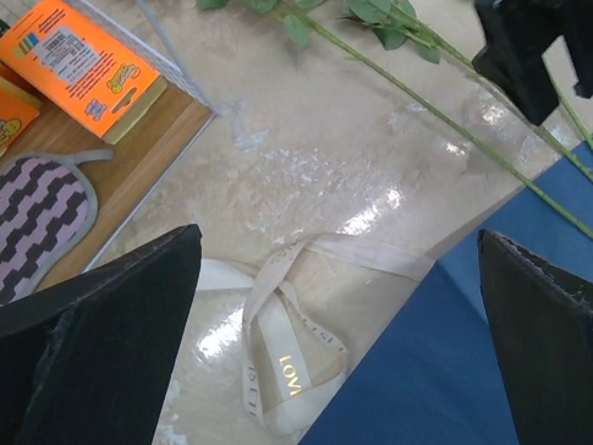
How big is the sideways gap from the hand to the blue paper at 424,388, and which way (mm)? The arm's lateral step to align the jaws with the blue paper at 424,388 is 42 millimeters right.
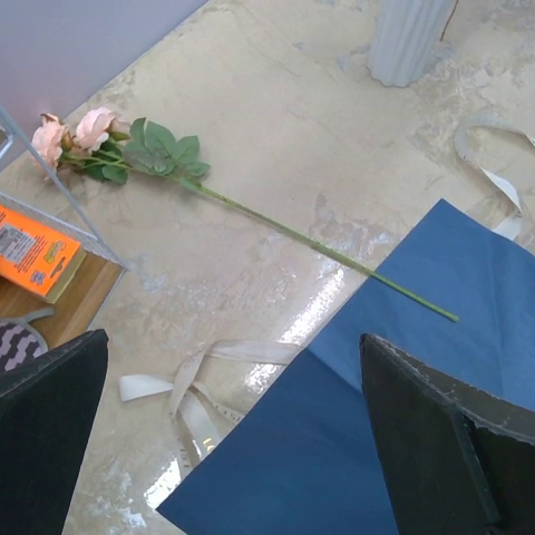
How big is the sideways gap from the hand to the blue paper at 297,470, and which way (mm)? The arm's lateral step to align the jaws with the blue paper at 297,470 is 45 millimeters right.
